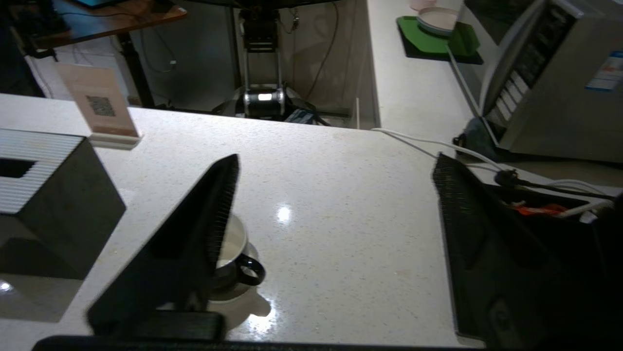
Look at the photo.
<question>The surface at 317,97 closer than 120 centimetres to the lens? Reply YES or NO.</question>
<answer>NO</answer>
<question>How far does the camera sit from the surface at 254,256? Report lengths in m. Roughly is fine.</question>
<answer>0.47 metres</answer>
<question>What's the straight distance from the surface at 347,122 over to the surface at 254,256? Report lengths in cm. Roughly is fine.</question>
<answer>162 centimetres</answer>
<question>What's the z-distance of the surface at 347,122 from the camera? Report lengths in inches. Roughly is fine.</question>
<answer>78 inches</answer>
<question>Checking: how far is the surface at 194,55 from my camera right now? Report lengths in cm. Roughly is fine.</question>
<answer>174 centimetres</answer>
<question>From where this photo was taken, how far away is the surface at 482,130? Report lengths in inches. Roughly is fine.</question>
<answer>26 inches</answer>
